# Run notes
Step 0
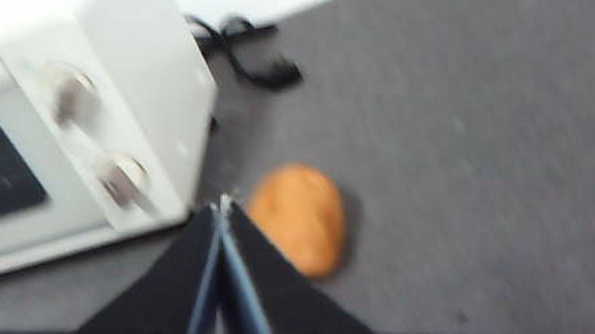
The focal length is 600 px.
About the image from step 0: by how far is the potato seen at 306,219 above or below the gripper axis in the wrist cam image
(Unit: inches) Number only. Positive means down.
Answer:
5.1
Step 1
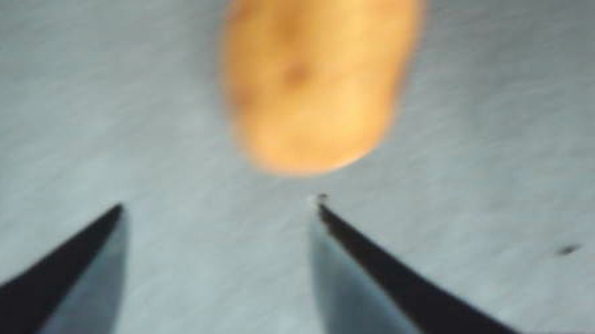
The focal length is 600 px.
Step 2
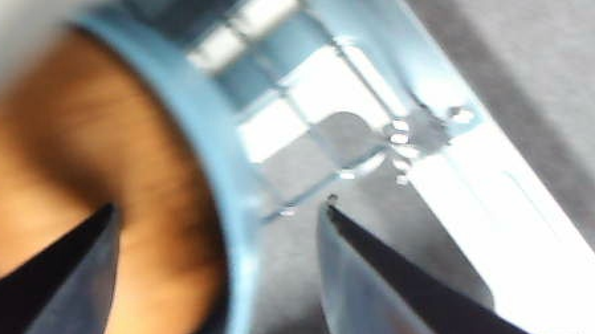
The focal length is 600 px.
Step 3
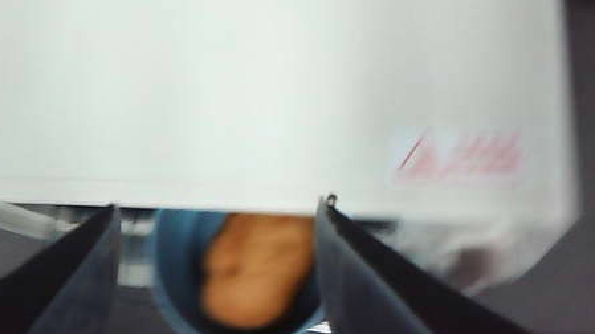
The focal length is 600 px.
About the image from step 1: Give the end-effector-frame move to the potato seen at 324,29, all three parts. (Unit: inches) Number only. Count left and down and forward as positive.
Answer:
-1.2, -1.0, 2.6
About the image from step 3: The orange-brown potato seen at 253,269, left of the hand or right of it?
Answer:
right
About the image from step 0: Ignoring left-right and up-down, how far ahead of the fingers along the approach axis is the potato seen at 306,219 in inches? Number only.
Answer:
8.1
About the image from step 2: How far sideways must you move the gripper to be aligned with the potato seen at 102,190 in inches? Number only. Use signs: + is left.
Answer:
1.1
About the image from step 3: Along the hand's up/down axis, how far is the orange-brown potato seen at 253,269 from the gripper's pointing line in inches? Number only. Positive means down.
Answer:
5.3
